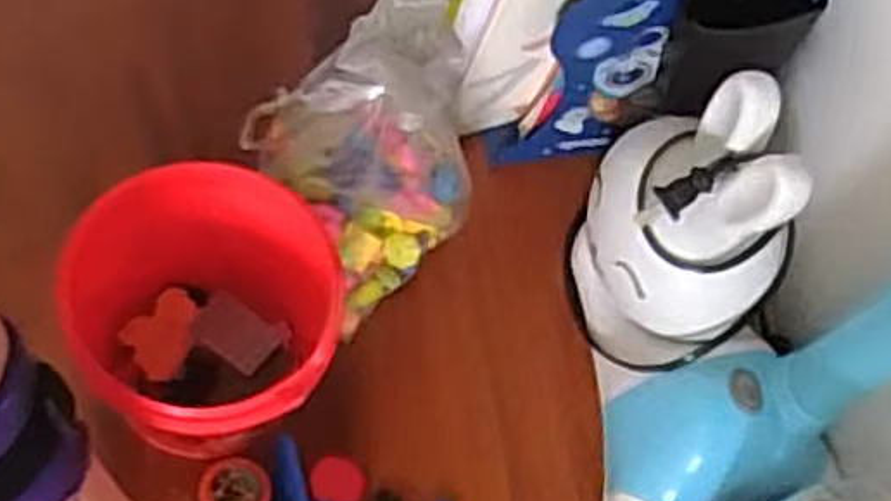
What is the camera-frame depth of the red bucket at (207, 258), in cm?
61.1
